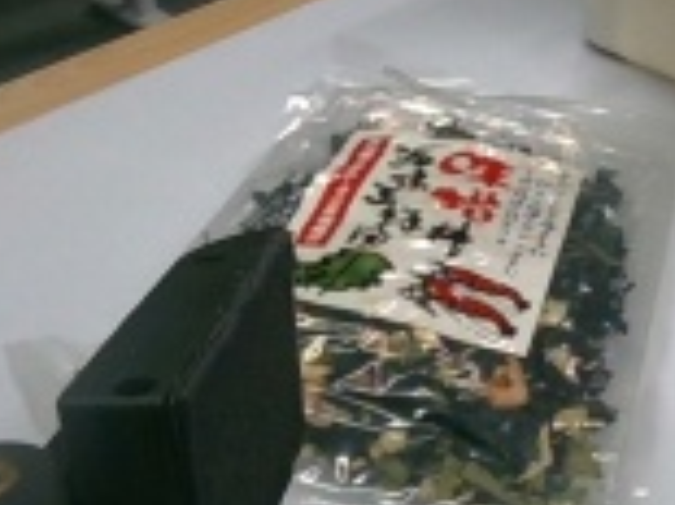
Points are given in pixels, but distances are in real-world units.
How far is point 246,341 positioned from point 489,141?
0.328 meters

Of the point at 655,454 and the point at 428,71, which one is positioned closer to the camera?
the point at 655,454

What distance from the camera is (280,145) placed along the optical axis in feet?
1.346

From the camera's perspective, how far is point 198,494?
0.078 meters

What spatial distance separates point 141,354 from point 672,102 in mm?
423

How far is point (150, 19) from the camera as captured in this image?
2.004m

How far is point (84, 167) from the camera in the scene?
438 mm

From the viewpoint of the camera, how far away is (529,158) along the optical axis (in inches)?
15.42

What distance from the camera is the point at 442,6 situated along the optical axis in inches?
21.72

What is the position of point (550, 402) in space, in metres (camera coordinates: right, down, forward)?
(0.066, 0.047, 0.286)

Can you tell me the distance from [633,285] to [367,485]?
0.415 ft

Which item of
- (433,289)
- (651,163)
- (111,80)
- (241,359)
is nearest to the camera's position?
(241,359)

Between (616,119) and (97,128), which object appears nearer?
(616,119)

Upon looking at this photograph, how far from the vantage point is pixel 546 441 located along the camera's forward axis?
276 millimetres

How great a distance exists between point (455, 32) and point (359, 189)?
0.187 meters

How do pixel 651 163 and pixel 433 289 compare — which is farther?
pixel 651 163

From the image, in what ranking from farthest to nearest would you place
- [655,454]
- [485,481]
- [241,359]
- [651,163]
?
1. [651,163]
2. [655,454]
3. [485,481]
4. [241,359]

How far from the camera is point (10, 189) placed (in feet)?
1.403

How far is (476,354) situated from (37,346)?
13.2 cm

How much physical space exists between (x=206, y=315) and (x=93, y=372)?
1.2 centimetres

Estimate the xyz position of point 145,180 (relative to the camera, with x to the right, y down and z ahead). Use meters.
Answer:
(-0.079, -0.030, 0.428)

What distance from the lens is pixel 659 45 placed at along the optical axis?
459 mm

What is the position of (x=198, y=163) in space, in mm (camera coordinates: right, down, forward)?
(-58, -38, 436)
